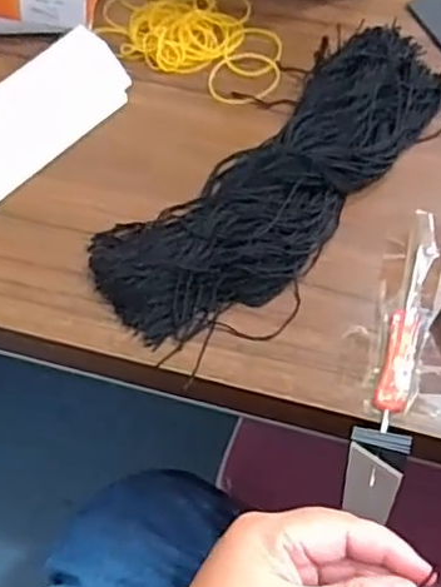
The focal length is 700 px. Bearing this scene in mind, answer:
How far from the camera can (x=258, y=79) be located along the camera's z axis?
537 mm

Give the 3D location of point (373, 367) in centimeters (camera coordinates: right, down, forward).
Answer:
(9.0, 4.4, 40.8)

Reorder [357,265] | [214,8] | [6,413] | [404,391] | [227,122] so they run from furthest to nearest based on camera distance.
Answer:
1. [6,413]
2. [214,8]
3. [227,122]
4. [357,265]
5. [404,391]

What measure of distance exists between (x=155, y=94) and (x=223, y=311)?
0.193 m

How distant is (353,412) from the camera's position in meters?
0.395

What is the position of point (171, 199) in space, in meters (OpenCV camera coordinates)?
(-0.033, -0.062, 0.488)

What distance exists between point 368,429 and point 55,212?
0.834 feet

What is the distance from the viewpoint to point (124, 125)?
1.718 feet

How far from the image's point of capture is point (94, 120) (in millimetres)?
522

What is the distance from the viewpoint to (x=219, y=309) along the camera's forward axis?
0.434m

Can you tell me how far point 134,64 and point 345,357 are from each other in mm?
284

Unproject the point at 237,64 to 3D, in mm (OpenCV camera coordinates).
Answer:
(13, -168, 545)

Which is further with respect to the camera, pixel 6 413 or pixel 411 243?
pixel 6 413

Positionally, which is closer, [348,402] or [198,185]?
[348,402]

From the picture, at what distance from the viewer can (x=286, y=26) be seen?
561 millimetres

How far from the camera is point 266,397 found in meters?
0.408

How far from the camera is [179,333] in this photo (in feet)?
1.403

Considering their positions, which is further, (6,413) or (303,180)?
(6,413)

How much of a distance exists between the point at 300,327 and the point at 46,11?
0.315 meters

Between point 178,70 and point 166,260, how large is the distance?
18.4cm

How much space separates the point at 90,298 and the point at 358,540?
0.772 feet

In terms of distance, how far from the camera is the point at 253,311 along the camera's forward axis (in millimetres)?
436

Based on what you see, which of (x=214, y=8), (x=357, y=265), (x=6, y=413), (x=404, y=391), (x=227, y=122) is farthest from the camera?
(x=6, y=413)
